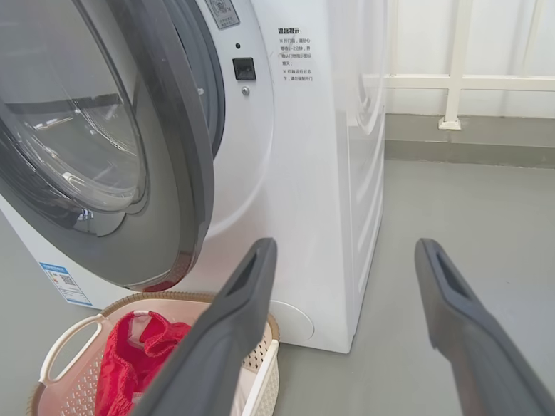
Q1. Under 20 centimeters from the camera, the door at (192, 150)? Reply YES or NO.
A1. NO.

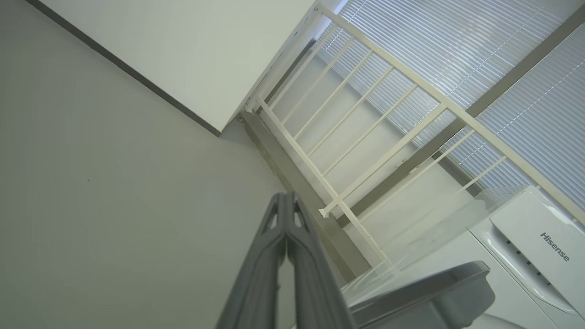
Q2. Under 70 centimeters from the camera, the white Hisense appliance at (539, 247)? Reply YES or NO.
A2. YES.

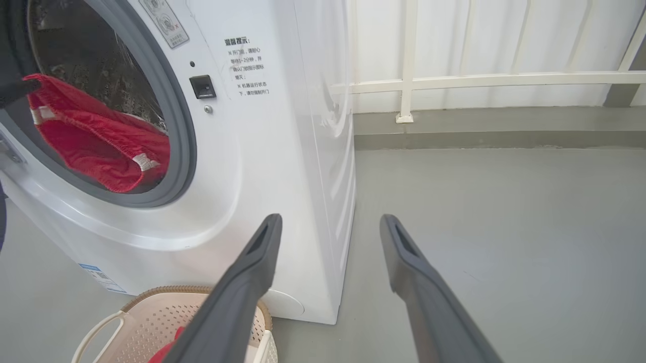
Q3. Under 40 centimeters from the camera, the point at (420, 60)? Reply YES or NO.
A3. NO.

